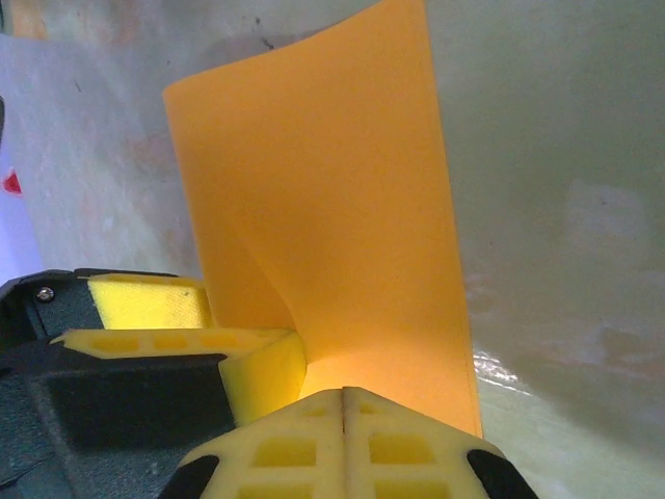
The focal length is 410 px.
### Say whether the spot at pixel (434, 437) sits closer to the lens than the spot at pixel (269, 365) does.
yes

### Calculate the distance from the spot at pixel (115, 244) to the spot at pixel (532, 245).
10.7 inches

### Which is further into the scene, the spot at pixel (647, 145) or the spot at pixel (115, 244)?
the spot at pixel (115, 244)

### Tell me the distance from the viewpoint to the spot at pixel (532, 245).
3.3 inches

